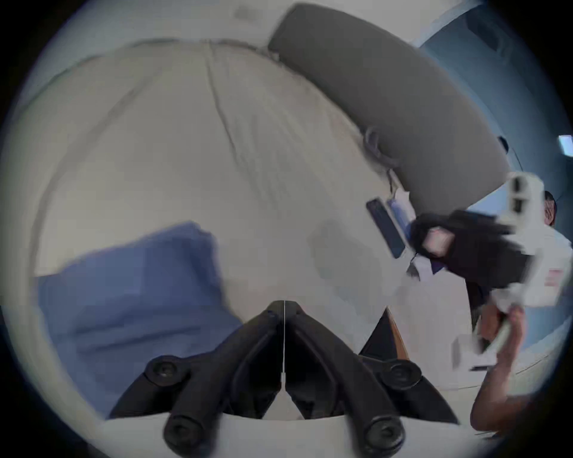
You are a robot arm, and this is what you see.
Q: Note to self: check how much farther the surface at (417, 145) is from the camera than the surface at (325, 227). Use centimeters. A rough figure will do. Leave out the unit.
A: 18
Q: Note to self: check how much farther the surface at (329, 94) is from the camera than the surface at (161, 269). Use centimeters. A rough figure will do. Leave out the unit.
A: 50
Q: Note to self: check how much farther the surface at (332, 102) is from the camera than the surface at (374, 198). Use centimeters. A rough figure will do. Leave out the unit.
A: 22
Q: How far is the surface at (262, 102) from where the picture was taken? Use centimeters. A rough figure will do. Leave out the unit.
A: 37
